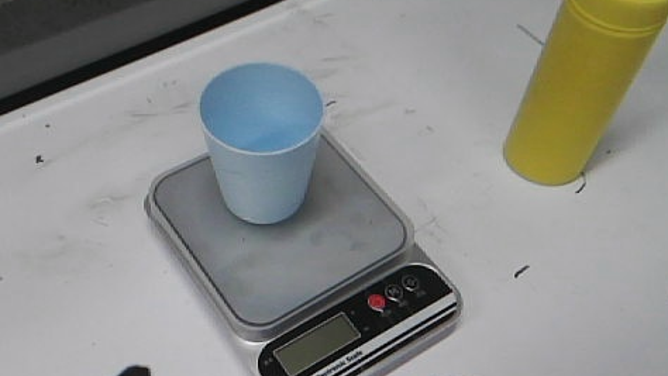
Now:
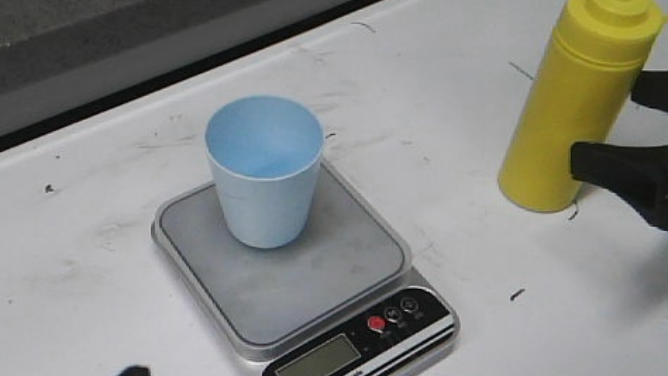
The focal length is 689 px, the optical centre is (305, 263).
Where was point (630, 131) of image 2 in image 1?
[644, 99]
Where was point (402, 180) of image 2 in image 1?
[405, 151]
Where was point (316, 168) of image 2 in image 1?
[315, 140]
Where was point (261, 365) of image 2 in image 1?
[258, 345]
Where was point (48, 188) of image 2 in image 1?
[38, 158]
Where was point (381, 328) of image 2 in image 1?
[381, 307]
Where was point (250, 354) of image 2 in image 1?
[247, 334]
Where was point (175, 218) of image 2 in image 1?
[169, 192]
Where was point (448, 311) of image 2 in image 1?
[451, 289]
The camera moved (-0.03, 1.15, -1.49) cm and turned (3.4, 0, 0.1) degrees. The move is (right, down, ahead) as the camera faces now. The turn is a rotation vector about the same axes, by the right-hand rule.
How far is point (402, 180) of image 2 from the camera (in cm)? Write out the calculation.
In image 1: (405, 151)
Lens distortion: small
Without the rotation = (405, 151) rotated by (-3.4, 0, -0.1) degrees = (404, 192)
Shift in y = 192 - 180 = 12 px
Pixels from centre = 192 - 263 = -71 px
Depth = (focal length * move down - pixels from centre * move ahead) / shift = (689 * 1.15 - (-71) * (-1.49)) / 12 = (792.35 - 105.79) / 12 = 686.56 / 12 = 57.2 cm
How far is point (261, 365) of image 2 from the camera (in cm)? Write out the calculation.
In image 1: (258, 345)
Lens distortion: small
Without the rotation = (258, 345) rotated by (-3.4, 0, -0.1) degrees = (258, 387)
Shift in y = 387 - 365 = 22 px
Pixels from centre = 387 - 263 = 124 px
Depth = (focal length * move down - pixels from centre * move ahead) / shift = (689 * 1.15 - 124 * (-1.49)) / 22 = (792.35 - (-184.76)) / 22 = 977.11 / 22 = 44.4 cm
